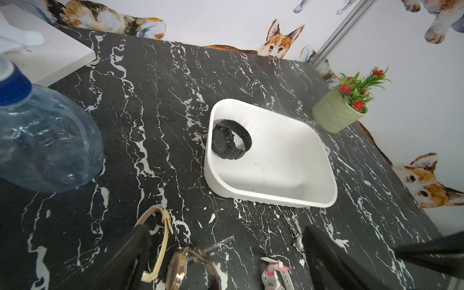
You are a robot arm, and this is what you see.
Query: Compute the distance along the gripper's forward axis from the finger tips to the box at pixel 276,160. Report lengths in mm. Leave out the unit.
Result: 231
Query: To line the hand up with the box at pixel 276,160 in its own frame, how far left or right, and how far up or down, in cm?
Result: right 10.5 and down 10.4
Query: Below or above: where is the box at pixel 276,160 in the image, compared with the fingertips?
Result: above
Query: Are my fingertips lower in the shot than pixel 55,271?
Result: no
